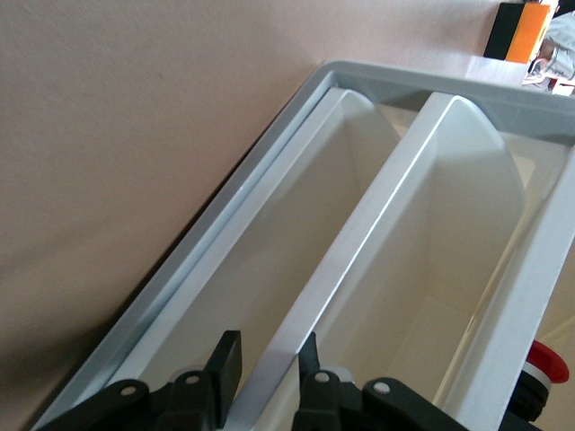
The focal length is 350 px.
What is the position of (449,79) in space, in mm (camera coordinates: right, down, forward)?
(85, -75, 184)

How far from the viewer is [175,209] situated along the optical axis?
0.579 ft

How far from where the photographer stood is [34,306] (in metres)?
0.14

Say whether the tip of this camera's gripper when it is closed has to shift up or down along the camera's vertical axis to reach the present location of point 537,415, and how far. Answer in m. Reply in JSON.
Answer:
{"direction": "down", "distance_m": 0.036}

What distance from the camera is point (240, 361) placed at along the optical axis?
0.527 ft

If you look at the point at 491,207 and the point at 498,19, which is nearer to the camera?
the point at 491,207

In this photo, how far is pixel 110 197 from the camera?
0.479ft

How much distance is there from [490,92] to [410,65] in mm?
186

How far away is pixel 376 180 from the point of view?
0.17 metres

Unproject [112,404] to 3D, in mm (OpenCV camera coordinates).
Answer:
(-53, 55, 102)

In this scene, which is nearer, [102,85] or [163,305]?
[102,85]

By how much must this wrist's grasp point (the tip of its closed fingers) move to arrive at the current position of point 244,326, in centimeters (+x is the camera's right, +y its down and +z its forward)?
(-1.6, 0.0, 3.9)

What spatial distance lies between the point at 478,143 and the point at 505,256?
0.06 metres

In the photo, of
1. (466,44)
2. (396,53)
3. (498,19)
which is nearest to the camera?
(396,53)

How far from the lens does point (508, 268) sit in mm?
146

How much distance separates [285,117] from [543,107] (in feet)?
0.43

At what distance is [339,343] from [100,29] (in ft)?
0.64

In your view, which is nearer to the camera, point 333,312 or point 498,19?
point 333,312

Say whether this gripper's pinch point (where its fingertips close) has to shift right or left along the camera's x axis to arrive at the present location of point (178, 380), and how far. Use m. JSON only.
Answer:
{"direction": "left", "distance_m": 0.028}

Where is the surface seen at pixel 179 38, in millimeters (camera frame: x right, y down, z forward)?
(-45, -74, 142)

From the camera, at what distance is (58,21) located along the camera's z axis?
4.29 inches

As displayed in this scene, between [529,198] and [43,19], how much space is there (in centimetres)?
23.5

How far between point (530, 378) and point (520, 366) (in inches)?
2.71

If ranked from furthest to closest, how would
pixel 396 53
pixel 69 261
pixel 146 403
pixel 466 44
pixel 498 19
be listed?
pixel 498 19 > pixel 466 44 > pixel 396 53 > pixel 69 261 > pixel 146 403

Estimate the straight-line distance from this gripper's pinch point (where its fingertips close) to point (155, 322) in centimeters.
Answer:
5.5

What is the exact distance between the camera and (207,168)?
182mm

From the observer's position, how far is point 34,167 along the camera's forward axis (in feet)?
0.39
